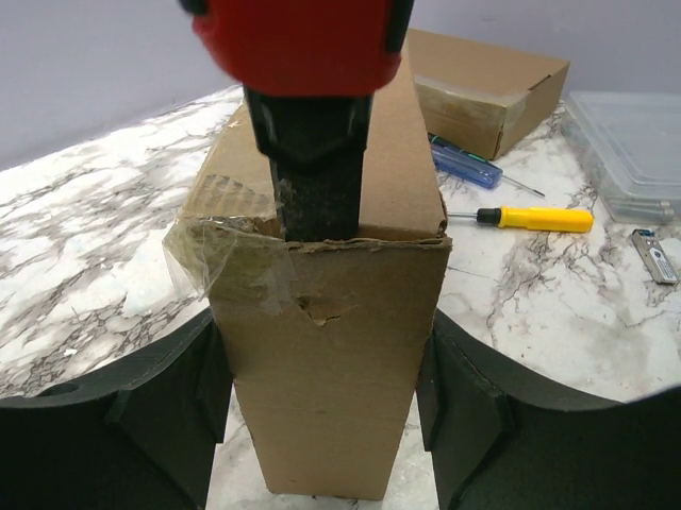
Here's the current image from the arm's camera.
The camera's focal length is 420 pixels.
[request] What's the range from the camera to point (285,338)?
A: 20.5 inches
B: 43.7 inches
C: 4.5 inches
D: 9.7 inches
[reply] C
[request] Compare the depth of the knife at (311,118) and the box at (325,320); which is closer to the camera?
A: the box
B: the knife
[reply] B
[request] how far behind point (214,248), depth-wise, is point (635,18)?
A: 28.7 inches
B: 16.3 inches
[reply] B
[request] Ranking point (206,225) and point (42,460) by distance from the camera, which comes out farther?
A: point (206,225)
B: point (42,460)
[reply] A
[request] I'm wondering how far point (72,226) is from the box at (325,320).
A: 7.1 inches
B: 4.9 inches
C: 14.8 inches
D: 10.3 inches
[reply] C
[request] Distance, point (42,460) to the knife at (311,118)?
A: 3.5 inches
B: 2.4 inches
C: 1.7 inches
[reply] B
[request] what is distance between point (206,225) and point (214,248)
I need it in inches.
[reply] 0.2 inches
